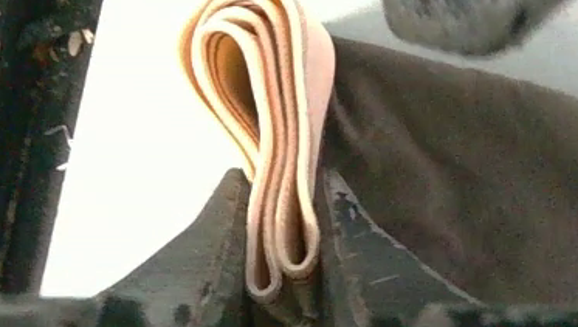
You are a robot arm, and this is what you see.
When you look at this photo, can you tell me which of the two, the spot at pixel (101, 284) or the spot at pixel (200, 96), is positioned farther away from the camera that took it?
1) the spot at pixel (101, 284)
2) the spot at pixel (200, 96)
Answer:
1) the spot at pixel (101, 284)
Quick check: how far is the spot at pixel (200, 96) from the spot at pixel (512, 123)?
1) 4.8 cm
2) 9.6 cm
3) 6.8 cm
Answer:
3) 6.8 cm
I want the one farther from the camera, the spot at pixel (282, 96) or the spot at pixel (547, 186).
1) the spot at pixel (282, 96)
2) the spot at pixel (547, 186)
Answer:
2) the spot at pixel (547, 186)
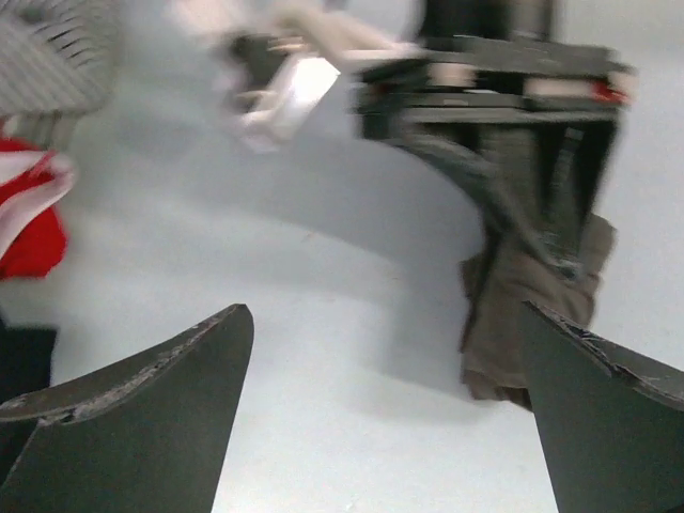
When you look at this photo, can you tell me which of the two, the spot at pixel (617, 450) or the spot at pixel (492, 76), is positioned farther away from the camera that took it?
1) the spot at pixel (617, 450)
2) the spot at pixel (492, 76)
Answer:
2) the spot at pixel (492, 76)
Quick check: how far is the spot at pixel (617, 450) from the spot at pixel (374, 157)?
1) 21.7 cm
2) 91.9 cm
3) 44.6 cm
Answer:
1) 21.7 cm
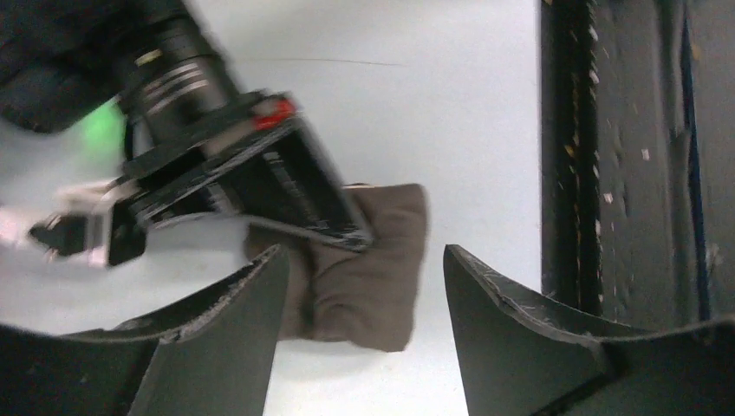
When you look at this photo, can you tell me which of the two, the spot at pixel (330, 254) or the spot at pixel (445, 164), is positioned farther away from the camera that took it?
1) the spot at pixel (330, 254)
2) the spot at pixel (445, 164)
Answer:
2) the spot at pixel (445, 164)
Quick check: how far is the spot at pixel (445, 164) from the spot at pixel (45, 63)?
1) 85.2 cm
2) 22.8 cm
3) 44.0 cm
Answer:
2) 22.8 cm
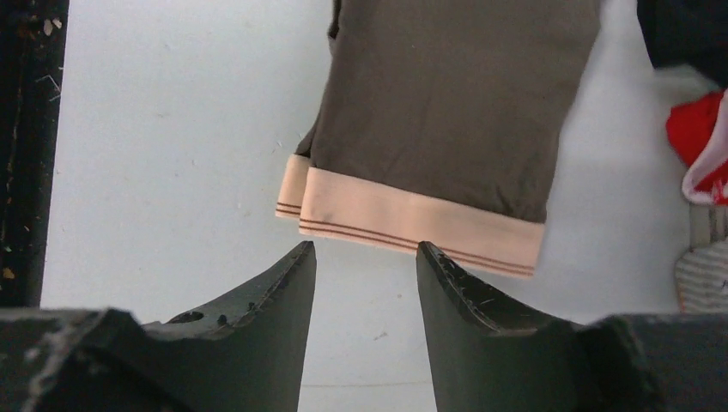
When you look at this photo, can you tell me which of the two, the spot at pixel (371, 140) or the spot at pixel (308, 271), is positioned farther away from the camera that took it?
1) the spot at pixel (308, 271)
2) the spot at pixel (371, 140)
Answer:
2) the spot at pixel (371, 140)
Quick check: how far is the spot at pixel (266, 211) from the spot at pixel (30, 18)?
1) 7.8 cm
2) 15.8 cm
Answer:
2) 15.8 cm
